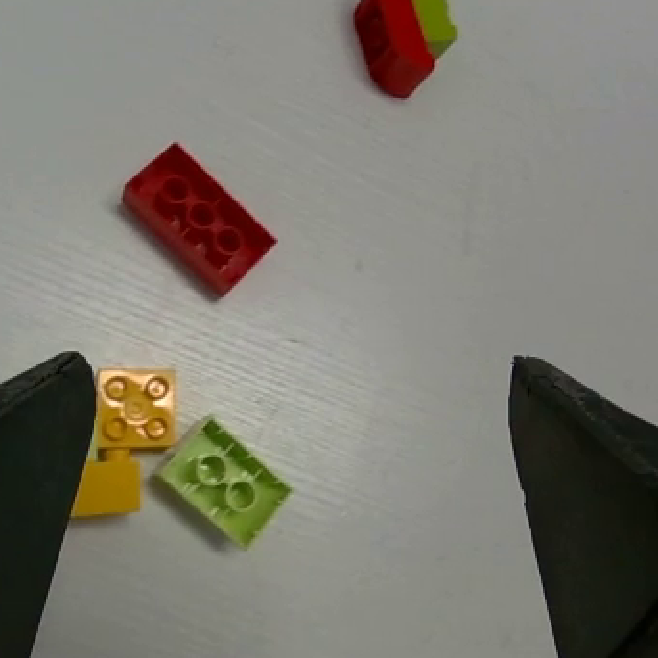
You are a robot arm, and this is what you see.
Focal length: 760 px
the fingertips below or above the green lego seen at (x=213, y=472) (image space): above
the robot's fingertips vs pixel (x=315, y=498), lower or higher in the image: higher
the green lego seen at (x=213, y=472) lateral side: left
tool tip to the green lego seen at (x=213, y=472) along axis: 5.8 cm
